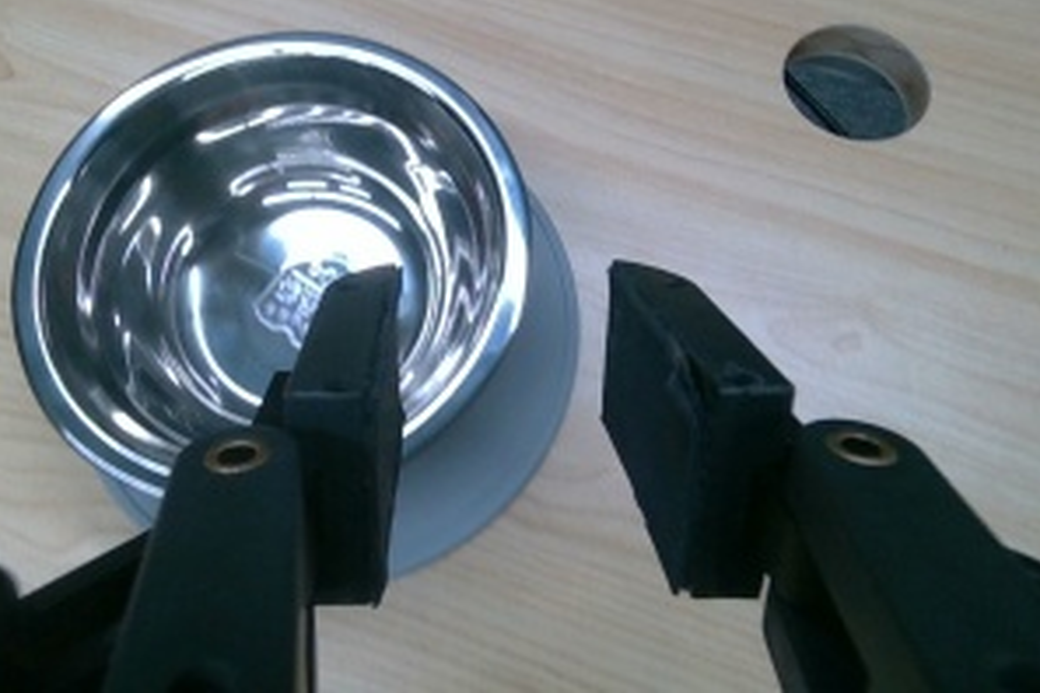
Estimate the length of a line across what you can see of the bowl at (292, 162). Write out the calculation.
Real span ~ 13.5 cm
Edges: (17, 293), (529, 215)
Span in pixels = sqrt((529 - 17)**2 + (293 - 215)**2) = 518 px
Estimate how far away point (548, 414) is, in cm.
22.6
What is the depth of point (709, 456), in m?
0.074
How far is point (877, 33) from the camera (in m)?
0.276
